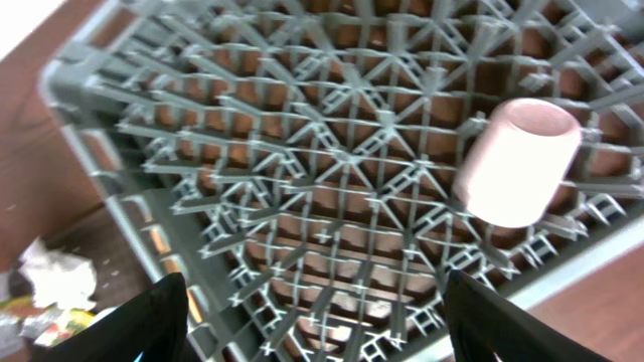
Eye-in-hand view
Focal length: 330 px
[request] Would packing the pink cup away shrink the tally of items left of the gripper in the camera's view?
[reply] No.
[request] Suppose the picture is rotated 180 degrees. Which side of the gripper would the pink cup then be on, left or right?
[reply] Left.
